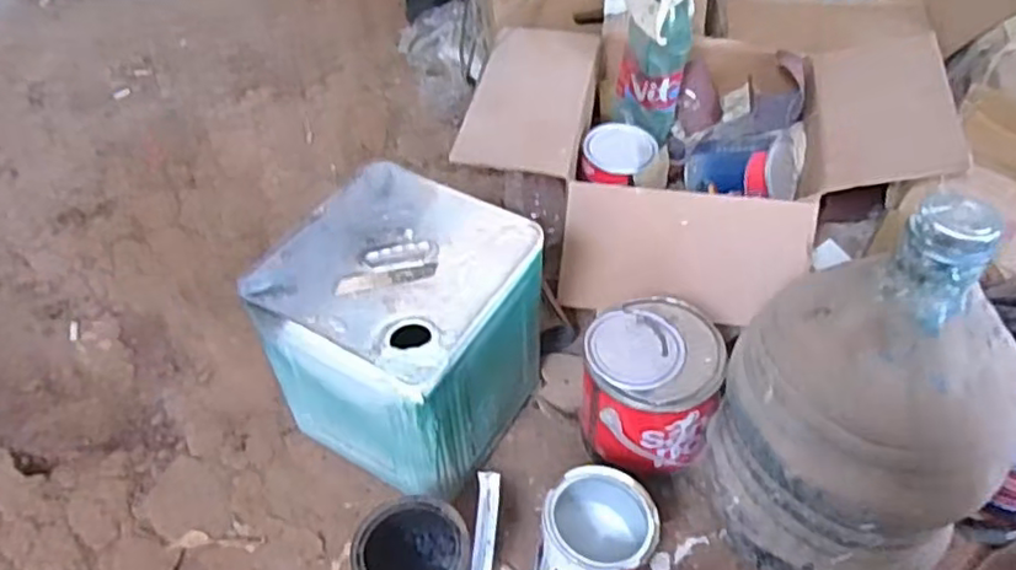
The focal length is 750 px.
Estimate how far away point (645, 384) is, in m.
0.771
